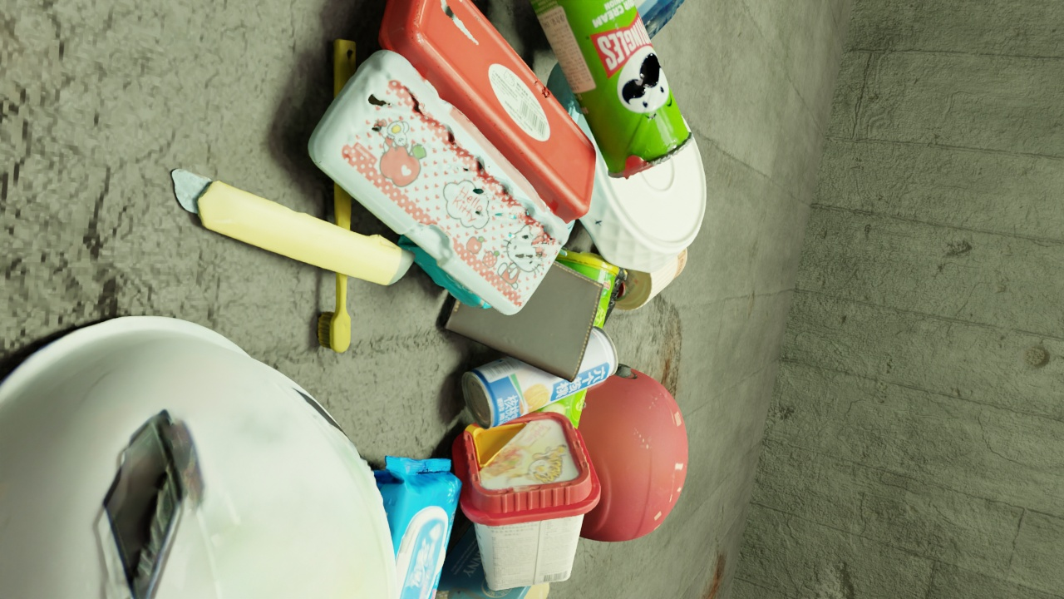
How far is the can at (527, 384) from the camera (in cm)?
67.6
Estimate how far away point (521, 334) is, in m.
0.632
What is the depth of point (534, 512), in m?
0.608
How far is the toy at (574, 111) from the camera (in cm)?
65.7
